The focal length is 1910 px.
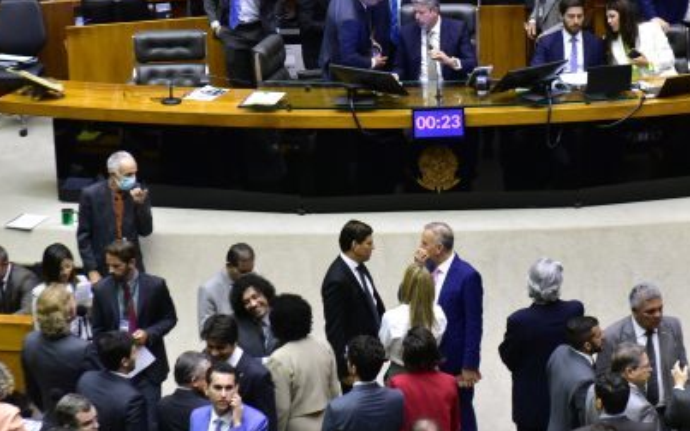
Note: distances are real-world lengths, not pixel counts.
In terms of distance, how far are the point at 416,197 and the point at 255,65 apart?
1771 millimetres

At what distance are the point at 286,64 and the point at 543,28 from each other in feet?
7.85

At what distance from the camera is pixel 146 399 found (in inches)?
322

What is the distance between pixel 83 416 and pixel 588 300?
14.2 feet

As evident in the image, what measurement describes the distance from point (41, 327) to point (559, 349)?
7.48ft

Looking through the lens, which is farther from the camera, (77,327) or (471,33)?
(471,33)

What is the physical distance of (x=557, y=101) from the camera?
36.9ft

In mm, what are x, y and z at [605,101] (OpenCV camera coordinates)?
(1534, -671, 11212)

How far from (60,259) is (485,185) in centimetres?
322

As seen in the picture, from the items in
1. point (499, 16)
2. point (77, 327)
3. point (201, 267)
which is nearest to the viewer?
point (77, 327)

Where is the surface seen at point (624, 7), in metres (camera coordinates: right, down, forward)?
(1.72, -1.28, 11.69)

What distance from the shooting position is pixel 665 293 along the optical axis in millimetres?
10886

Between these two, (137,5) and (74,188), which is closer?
(74,188)

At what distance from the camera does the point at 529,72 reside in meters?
11.0

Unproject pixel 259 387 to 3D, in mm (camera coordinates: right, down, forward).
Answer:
(-354, 712, 7963)

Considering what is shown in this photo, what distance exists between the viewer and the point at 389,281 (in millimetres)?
11061

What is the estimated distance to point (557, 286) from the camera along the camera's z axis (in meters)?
8.50

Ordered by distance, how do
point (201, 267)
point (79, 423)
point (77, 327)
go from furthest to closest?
point (201, 267), point (77, 327), point (79, 423)

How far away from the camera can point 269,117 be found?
11.2 m

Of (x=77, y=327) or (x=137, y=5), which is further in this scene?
(x=137, y=5)

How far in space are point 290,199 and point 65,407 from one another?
14.5 feet

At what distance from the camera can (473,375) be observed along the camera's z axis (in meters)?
8.95

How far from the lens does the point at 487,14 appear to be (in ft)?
46.0
